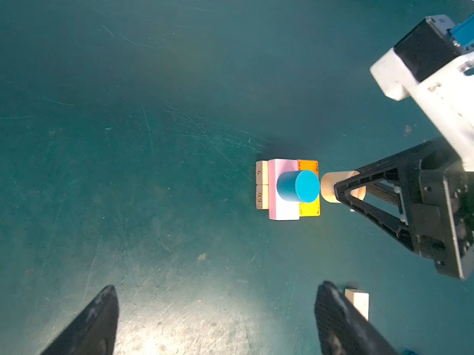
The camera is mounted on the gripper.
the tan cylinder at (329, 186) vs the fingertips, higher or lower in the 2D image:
higher
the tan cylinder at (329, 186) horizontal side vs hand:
right
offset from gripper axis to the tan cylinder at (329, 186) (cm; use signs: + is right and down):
11.5, 6.8
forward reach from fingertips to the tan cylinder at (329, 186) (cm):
15.3
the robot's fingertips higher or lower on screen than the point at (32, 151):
lower
